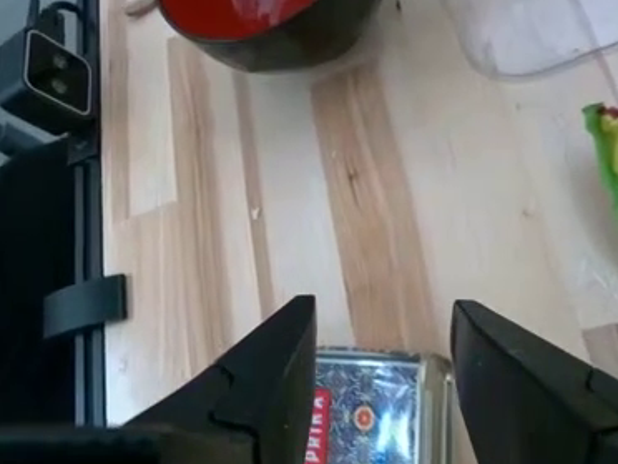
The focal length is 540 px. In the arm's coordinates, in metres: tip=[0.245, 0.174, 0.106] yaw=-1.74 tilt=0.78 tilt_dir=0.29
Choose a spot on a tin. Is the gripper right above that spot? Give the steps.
Tin: at (366, 426)
Going straight down, the gripper lands at: (486, 363)
Gap right in the picture ≈ -0.035 m
Gap up in the picture ≈ -0.023 m
Picture right, in the arm's axes = (cos(yaw), sin(yaw)) = (cos(-1.74), sin(-1.74)) = (-0.168, -0.986)
Picture up, in the arm's axes = (-sin(yaw), cos(yaw)) = (0.986, -0.168)
Move = gap right · picture right + gap up · picture up = -0.035 · (-0.168, -0.986) + (-0.023) · (0.986, -0.168) = (-0.017, 0.038) m
Target = tip + move = (0.245, 0.174) + (-0.017, 0.038) = (0.228, 0.212) m
Distance to move = √((-0.017)² + 0.038²) = 0.042 m
Lined up (within 0.02 m)? 0.042 ≥ 0.02, so no
